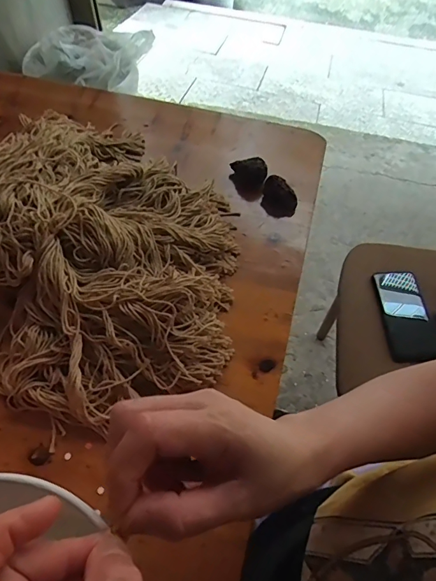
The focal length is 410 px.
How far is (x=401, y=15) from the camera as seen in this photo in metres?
2.167

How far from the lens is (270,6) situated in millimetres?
2276

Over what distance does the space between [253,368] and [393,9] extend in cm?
248.7

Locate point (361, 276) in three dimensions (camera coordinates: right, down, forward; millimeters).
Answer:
(264, -26, 763)

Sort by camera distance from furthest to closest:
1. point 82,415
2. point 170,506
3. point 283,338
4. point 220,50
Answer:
1. point 220,50
2. point 283,338
3. point 82,415
4. point 170,506

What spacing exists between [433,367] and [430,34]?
2304 mm

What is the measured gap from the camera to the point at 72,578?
0.579 ft

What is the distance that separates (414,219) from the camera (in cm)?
133.3

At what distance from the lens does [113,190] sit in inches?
17.28

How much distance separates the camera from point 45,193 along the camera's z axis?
15.43 inches

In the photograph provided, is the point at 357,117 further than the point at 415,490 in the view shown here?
Yes

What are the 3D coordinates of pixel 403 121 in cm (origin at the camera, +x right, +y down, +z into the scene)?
(75.9, -69.3, 169.5)

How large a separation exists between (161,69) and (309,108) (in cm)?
65.3

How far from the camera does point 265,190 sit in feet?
1.519

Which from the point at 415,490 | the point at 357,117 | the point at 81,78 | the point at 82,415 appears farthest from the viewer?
the point at 357,117

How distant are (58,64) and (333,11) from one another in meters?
1.816

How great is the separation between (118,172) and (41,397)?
233 millimetres

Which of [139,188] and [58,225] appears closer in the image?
[58,225]

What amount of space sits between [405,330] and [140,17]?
84.40 inches

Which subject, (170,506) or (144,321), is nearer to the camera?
(170,506)

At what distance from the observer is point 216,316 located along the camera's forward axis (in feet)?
1.305

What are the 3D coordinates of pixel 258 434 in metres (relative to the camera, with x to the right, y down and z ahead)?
(0.021, 0.075, 0.214)

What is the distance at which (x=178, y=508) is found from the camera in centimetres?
19.2
